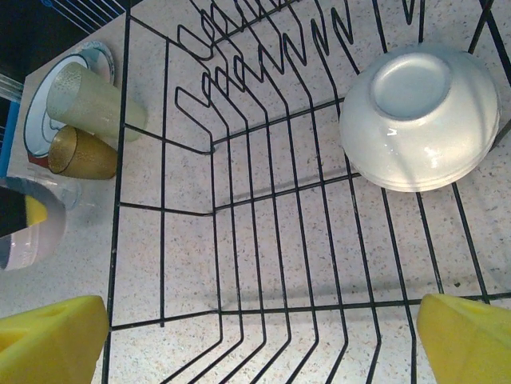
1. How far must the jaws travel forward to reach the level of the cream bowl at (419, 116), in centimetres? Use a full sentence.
Only counting the approach direction, the cream bowl at (419, 116) is forward of the fingertip plane by 13.2 cm.
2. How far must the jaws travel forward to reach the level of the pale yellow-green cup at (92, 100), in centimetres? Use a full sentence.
Only counting the approach direction, the pale yellow-green cup at (92, 100) is forward of the fingertip plane by 34.3 cm.
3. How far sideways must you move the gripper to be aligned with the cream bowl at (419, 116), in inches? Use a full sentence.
Laterally, the cream bowl at (419, 116) lies away from the gripper tips by 4.0 in to the right.
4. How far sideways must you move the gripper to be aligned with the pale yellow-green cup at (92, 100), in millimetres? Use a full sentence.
Seen from the wrist camera, the pale yellow-green cup at (92, 100) is offset from the fingertips by 215 mm to the left.
